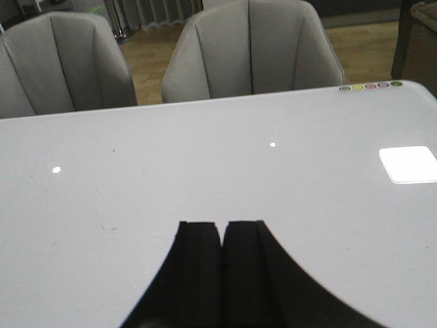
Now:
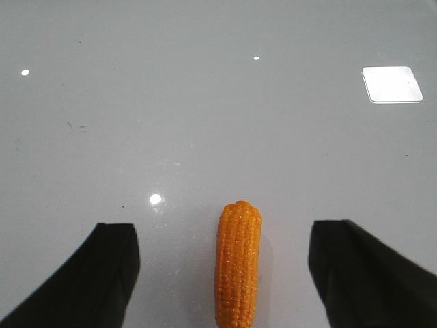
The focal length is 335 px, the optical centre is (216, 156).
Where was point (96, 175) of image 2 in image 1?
[127, 277]
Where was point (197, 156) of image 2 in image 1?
hidden
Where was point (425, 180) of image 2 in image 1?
out of view
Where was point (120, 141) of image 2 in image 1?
[149, 239]
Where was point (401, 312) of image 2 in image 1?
on the gripper
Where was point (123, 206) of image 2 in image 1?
hidden
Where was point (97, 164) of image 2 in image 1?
[128, 265]
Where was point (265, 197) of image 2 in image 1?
hidden
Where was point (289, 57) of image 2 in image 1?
[305, 145]
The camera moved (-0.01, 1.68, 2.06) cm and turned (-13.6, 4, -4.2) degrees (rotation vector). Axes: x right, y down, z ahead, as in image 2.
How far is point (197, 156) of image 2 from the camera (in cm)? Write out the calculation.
Match in image 1: hidden, so can't triangulate
Estimated depth ≈ 45.8 cm
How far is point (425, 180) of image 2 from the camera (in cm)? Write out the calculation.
Match in image 1: out of view, so can't triangulate
Estimated depth ≈ 41.5 cm
